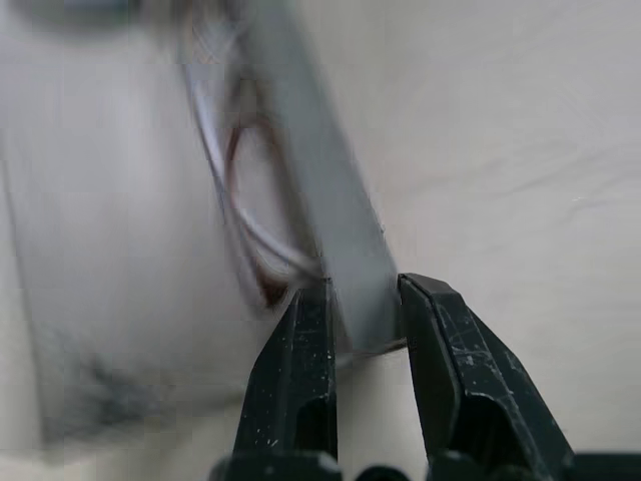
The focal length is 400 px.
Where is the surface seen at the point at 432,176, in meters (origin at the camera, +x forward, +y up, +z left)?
(0.135, 0.023, -0.038)

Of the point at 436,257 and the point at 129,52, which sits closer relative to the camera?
the point at 436,257

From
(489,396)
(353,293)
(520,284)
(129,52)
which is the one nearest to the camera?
(489,396)

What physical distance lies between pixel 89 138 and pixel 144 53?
0.04 m

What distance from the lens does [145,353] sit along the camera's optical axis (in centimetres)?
14.3

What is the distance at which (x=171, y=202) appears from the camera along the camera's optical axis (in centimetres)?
14.8

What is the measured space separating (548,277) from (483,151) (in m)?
0.05

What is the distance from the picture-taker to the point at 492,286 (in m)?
0.12

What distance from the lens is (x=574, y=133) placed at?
0.13m

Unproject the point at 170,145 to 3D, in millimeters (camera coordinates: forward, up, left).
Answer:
(151, 37, 57)

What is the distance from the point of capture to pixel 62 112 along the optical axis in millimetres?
164

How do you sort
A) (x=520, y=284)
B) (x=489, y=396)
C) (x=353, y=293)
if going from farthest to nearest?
1. (x=520, y=284)
2. (x=353, y=293)
3. (x=489, y=396)

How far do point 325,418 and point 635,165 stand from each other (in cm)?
12.7

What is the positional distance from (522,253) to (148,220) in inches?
5.23

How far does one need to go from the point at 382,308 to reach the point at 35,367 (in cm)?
14.0

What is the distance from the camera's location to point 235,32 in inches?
5.38

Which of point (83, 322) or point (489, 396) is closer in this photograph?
point (489, 396)

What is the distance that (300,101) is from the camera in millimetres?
116

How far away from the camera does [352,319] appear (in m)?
0.10

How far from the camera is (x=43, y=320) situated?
15.3cm

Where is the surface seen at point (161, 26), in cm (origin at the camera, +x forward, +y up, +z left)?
(15.8, 8.7, 6.4)

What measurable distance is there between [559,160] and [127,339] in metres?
0.16

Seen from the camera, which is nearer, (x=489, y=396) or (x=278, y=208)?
(x=489, y=396)
